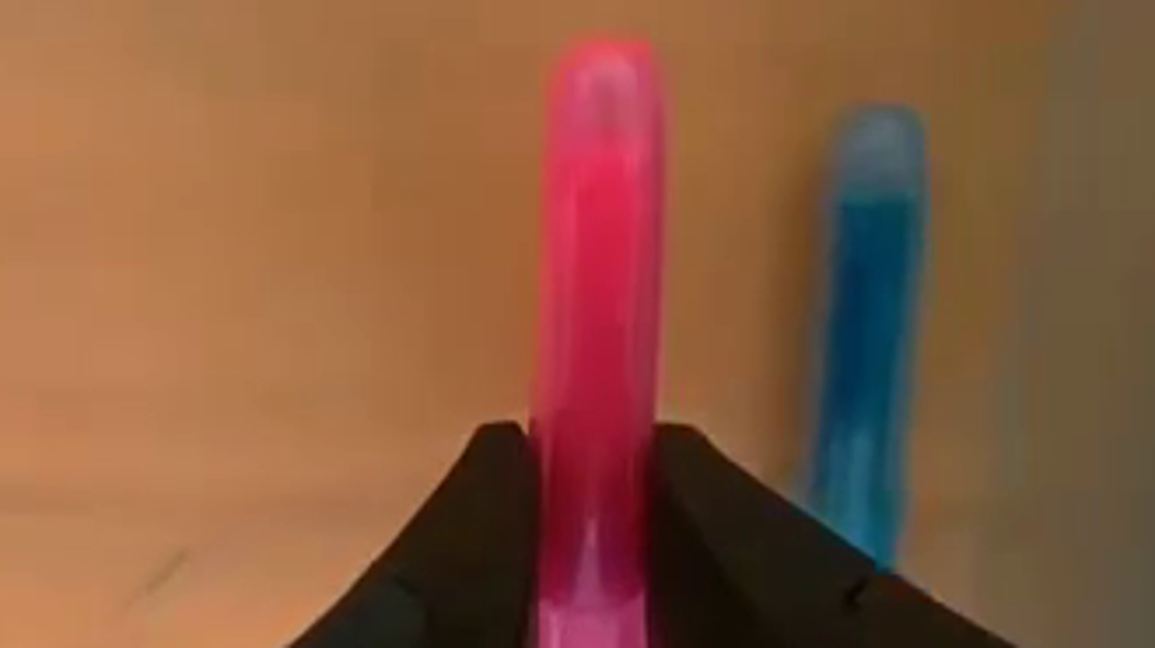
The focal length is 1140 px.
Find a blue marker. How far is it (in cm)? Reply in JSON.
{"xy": [876, 215], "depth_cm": 11.9}
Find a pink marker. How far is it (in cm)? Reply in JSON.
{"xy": [589, 404], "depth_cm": 10.3}
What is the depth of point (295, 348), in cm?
12.6
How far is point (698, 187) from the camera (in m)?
0.12
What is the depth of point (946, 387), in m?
0.13
